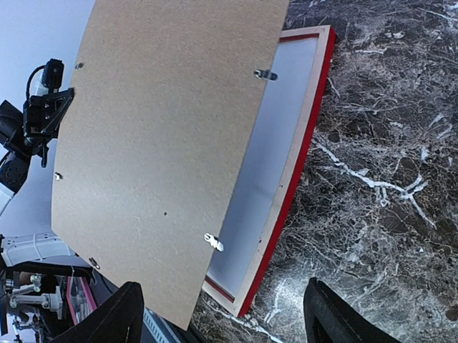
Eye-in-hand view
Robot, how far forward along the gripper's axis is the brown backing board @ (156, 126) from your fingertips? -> 18.6 centimeters
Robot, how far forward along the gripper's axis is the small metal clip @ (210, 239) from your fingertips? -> 12.4 centimeters
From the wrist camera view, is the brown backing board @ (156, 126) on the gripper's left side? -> Yes
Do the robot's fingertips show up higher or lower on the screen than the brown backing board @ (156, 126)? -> Lower
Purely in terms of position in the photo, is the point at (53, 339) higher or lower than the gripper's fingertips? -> Lower
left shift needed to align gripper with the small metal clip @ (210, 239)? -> Yes
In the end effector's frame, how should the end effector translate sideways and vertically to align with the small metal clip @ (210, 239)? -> 1.3 centimeters left / 7.6 centimeters down
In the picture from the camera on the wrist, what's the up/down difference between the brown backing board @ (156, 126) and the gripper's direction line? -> 2.2 centimeters up
